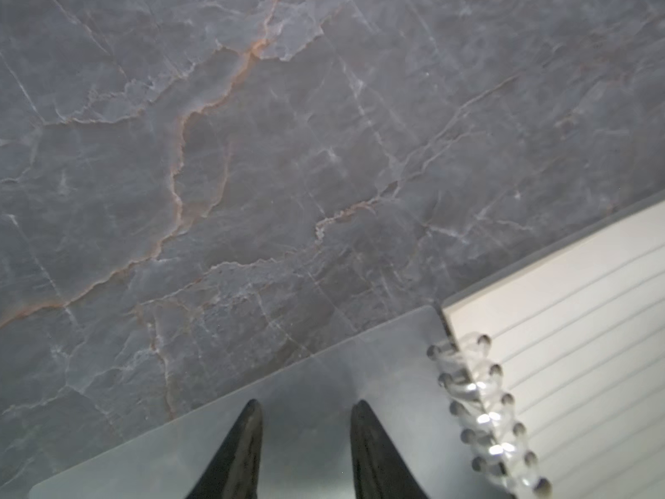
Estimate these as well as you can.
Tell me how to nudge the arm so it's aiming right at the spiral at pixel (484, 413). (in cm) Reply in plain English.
It needs 5.9 centimeters right and 0.0 centimeters down.
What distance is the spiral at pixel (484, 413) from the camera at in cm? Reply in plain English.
9.4 centimeters or so.
